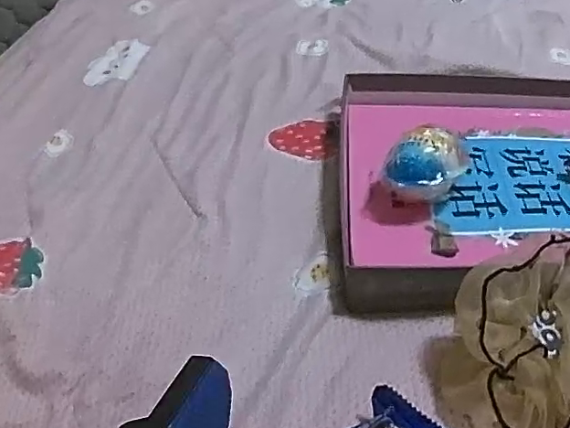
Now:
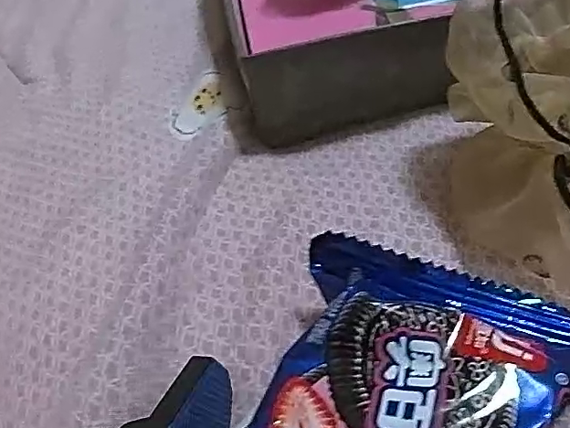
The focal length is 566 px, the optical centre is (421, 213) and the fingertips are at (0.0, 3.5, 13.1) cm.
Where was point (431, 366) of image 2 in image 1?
out of view
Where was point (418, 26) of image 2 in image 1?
[450, 270]
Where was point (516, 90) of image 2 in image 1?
[479, 335]
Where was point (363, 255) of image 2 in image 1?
[395, 399]
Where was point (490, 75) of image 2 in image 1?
[472, 320]
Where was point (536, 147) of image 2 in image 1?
[483, 363]
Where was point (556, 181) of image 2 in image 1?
[488, 383]
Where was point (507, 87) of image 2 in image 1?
[476, 331]
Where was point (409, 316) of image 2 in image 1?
out of view
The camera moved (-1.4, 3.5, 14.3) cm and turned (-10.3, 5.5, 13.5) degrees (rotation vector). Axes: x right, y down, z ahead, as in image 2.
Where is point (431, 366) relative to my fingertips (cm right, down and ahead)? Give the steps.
Match in image 1: out of view, so can't triangulate
Depth by eye ≈ 10.4 cm
Right of the camera = (x - centre x) × depth / focal length = (431 - 421) × 10.4 / 566 = 0.2 cm
Down from the camera = (y - centre y) × depth / focal length = (366 - 213) × 10.4 / 566 = 2.8 cm
From the fingertips = (right, down, depth) - fingertips = (0.2, 2.8, 10.4) - (0.0, 3.5, 13.1) = (0.2, -0.7, -2.7) cm
Between the fingers? maybe
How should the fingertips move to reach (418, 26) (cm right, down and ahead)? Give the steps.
Match in image 1: (450, 270)
Lens distortion: small
Without the rotation = (450, 270) rotated by (10.3, -5.5, -13.5) degrees = (396, 167)
Disparity in y = 167 - 26 = 141 px
Pixels from centre = 167 - 213 = -46 px
Depth = (focal length × move down - pixels from centre × move ahead) / disparity = (566 × 3.5 - (-46) × 14.3) / 141 = (1981 - (-657.8)) / 141 = 2638.8 / 141 = 18.7 cm
Right of the camera ≈ -0.1 cm
Down from the camera ≈ -6.4 cm
From the fingertips = (right, down, depth) - fingertips = (-0.1, -6.4, 18.7) - (0.0, 3.5, 13.1) = (-0.1, -9.9, 5.6) cm
Between the fingers? no
